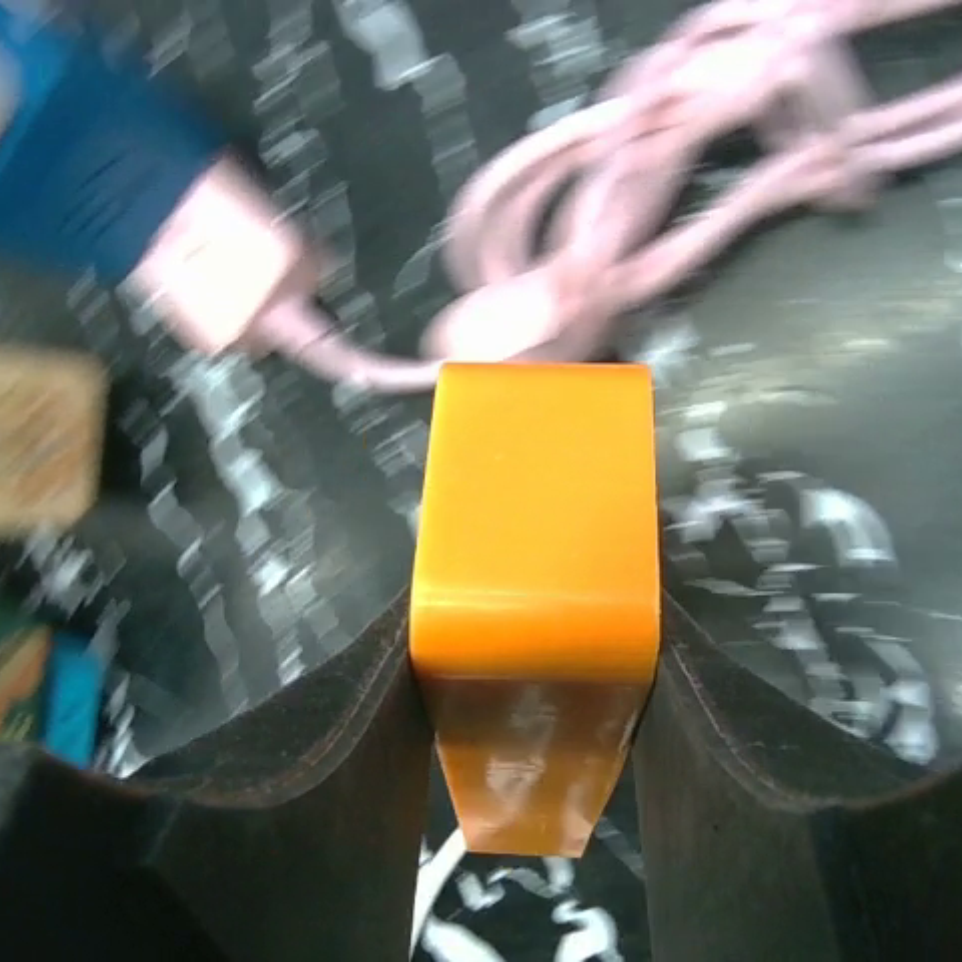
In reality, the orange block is 3.0 centimetres wide.
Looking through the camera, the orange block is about 10.7 centimetres away.
